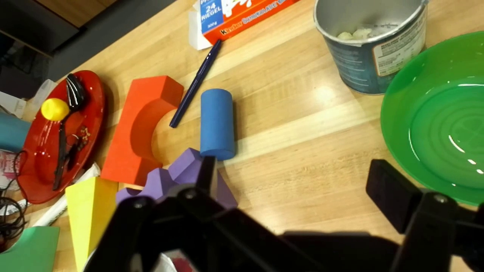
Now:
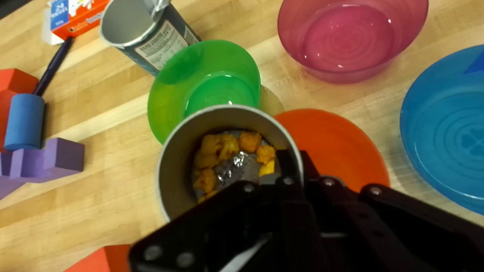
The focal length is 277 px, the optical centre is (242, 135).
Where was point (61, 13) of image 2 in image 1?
[213, 14]
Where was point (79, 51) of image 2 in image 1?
[231, 56]
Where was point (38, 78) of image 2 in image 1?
[185, 85]
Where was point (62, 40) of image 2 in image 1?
[210, 45]
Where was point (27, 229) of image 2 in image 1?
hidden
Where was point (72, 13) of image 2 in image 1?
[227, 13]
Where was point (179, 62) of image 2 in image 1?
[417, 65]
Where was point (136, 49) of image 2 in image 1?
[376, 46]
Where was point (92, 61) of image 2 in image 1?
[249, 66]
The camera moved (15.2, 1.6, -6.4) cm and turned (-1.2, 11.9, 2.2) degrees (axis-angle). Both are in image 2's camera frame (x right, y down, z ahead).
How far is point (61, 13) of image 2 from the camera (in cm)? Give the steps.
Match in image 1: (213, 14)
Lens distortion: small
Corrected for the turn = (213, 14) rotated by (1.2, -11.9, -2.2) degrees = (147, 4)
Shift in x = 147 − 61 = 86 px
Pixels from centre = 147 − 242 = -95 px
Depth = (focal length × move right − pixels from centre × move ahead) / shift = (277 × 15.2 − (-95) × (-6.4)) / 86 = (4210.4 − 608) / 86 = 3602.4 / 86 = 41.9 cm
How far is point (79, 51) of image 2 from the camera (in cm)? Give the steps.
Match in image 1: (231, 56)
Lens distortion: small
Corrected for the turn = (231, 56) rotated by (1.2, -11.9, -2.2) degrees = (168, 49)
Shift in x = 168 − 79 = 89 px
Pixels from centre = 168 − 242 = -74 px
Depth = (focal length × move right − pixels from centre × move ahead) / shift = (277 × 15.2 − (-74) × (-6.4)) / 89 = (4210.4 − 473.6) / 89 = 3736.8 / 89 = 42.0 cm
